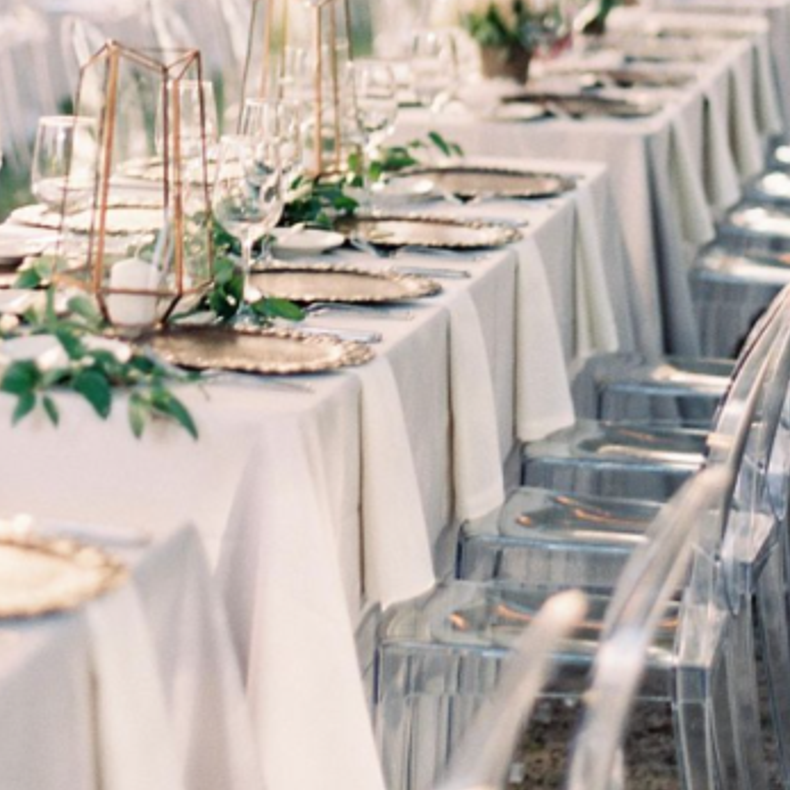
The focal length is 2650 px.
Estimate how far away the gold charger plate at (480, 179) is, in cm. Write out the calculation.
Opposite edges: (385, 182), (575, 182)
Actual size ≈ 36.4 cm
Size in pixels = 575 − 385 = 190 px
Depth = focal length × actual size ÷ size in pixels = 2650 × 36.4 ÷ 190 = 507.7 cm
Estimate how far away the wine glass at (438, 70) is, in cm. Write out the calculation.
Opposite edges: (431, 27), (435, 112)
Actual size ≈ 19.1 cm
Size in pixels = √((435 − 431)² + (112 − 27)²) = 85 px
Depth = focal length × actual size ÷ size in pixels = 2650 × 19.1 ÷ 85 = 595.5 cm
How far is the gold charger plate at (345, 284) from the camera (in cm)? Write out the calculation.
Opposite edges: (250, 285), (441, 285)
Actual size ≈ 29.7 cm
Size in pixels = 441 − 250 = 191 px
Depth = focal length × actual size ÷ size in pixels = 2650 × 29.7 ÷ 191 = 412.1 cm
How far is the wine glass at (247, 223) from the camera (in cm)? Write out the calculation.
Opposite edges: (246, 137), (246, 300)
Actual size ≈ 24.5 cm
Size in pixels = 300 − 137 = 163 px
Depth = focal length × actual size ÷ size in pixels = 2650 × 24.5 ÷ 163 = 398.3 cm
